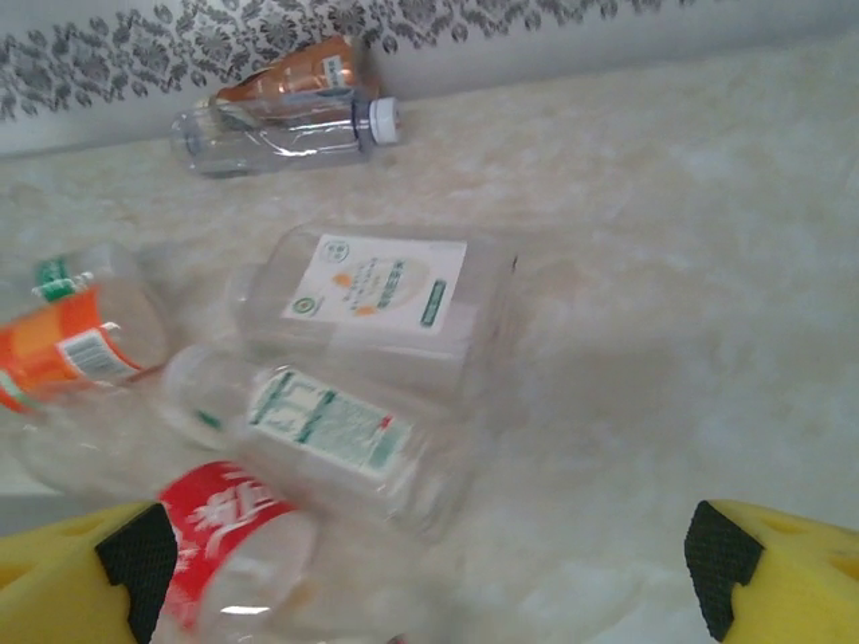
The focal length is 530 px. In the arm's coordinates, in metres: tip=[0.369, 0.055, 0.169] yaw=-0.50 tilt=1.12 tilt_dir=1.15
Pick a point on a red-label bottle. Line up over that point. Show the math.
Red-label bottle: at (222, 538)
Spot straight below the gripper: below the image
Offset right in the image ~ -0.098 m
Offset up in the image ~ 0.031 m
Image right, in the arm's axes = (cos(yaw), sin(yaw)) = (cos(-0.50), sin(-0.50)) = (0.878, -0.479)
Image up, in the arm's axes = (-sin(yaw), cos(yaw)) = (0.479, 0.878)
Move = offset right * image right + offset up * image up = -0.098 * (0.878, -0.479) + 0.031 * (0.479, 0.878) = (-0.071, 0.074) m
Goal = tip + move = (0.369, 0.055) + (-0.071, 0.074) = (0.298, 0.129) m
Length of the move = sqrt((-0.071)**2 + 0.074**2) = 0.103 m
Lined up to begin with (within 0.02 m)? 0.103 >= 0.02, so no
